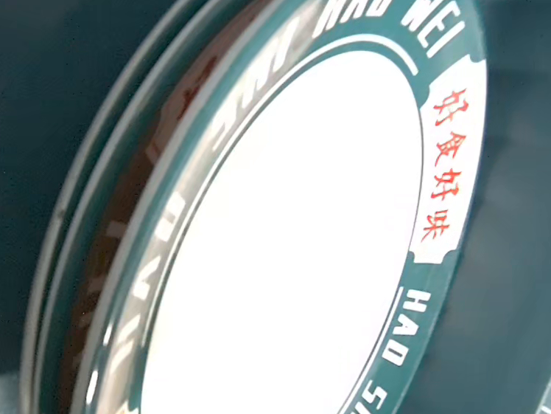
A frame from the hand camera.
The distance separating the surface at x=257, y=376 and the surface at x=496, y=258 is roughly 4.8in.
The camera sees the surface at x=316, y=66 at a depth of 4.5in.
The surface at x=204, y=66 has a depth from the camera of 3.2in.
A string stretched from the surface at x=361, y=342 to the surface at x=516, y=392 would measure 3.0in.
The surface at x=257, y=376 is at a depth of 6.0in.
